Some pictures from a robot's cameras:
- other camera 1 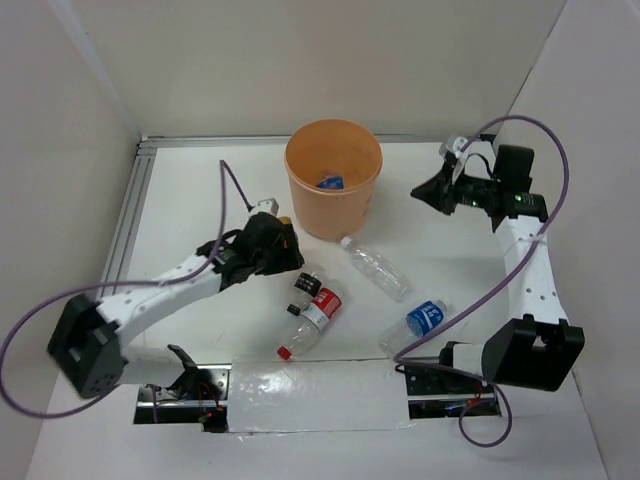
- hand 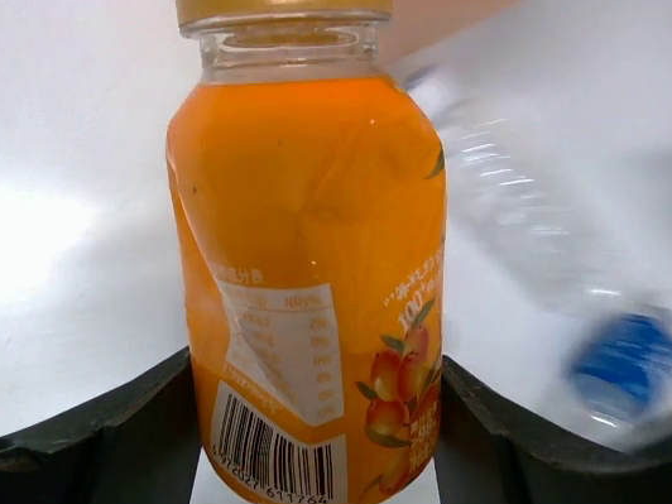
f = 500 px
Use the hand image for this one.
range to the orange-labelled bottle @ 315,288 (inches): 3.4
